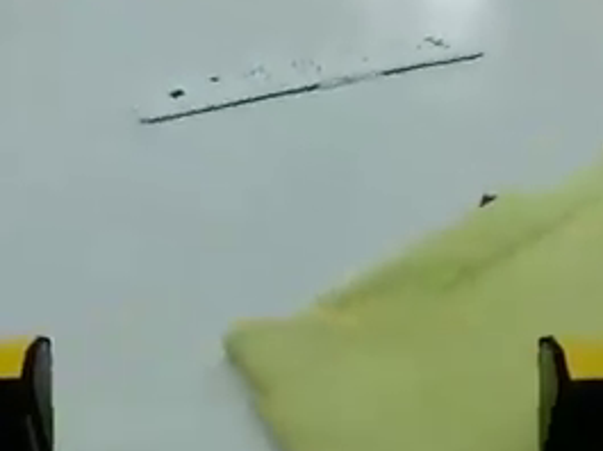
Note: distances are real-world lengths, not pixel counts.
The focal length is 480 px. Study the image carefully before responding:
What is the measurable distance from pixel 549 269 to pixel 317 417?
0.390 ft

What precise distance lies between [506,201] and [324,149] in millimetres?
108

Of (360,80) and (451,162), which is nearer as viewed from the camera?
(451,162)

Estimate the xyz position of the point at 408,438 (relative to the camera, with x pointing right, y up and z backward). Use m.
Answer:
(0.034, -0.069, -0.141)

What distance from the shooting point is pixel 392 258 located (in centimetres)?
20.7

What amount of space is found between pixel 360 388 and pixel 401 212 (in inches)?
4.01

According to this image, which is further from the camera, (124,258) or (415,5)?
(415,5)

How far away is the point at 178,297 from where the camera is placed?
196 mm

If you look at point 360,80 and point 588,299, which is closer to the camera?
point 588,299

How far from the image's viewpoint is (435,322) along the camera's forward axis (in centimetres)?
17.7

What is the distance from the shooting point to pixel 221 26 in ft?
1.458

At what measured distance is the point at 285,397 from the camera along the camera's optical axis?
155mm

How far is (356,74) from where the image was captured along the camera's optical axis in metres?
0.352

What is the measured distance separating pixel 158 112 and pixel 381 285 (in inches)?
7.99

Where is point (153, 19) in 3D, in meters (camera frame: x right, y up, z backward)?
(-0.163, 0.221, -0.475)

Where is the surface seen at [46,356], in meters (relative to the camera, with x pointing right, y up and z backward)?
(-0.058, -0.033, -0.099)

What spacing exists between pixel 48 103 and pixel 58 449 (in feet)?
0.924

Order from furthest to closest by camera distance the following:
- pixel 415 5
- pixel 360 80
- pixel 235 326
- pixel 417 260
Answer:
1. pixel 415 5
2. pixel 360 80
3. pixel 417 260
4. pixel 235 326

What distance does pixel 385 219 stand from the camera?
0.755 feet

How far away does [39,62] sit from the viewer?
0.401 meters

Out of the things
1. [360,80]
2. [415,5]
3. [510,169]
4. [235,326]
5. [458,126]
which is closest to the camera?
[235,326]

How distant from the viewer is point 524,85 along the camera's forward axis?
0.342 metres

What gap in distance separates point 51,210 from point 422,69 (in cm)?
29.1
